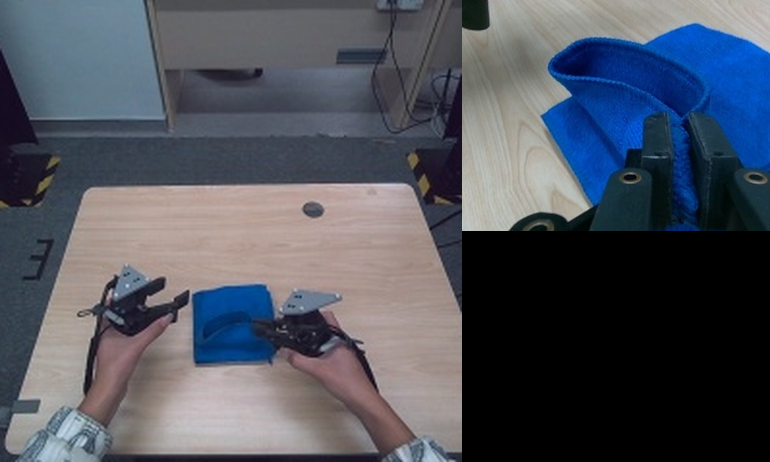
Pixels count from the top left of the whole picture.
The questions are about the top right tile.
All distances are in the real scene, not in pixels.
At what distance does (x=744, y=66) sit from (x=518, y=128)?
0.17 metres

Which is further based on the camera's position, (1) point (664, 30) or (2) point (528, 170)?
(1) point (664, 30)

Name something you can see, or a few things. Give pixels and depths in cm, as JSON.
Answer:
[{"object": "cloth", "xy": [767, 100], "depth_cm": 14.5}]

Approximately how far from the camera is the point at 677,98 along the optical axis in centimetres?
15.1

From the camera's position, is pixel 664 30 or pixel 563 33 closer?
pixel 664 30

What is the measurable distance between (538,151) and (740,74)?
5.78 inches

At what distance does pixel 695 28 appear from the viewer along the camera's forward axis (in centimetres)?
19.9

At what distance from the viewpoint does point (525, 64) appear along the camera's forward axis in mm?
276

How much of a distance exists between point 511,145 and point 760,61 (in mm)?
183

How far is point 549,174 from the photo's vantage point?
0.604 feet

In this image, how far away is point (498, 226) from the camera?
169 millimetres

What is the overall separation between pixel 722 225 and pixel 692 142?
0.03m

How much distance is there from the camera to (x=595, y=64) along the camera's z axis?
0.16 metres

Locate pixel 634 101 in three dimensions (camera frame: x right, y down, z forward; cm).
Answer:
(0.8, -0.6, 11.5)

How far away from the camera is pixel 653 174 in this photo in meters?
0.07

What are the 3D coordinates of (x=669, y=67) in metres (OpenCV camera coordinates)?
(0.029, -0.025, 0.143)

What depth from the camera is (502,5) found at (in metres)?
0.38

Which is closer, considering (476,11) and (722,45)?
(722,45)
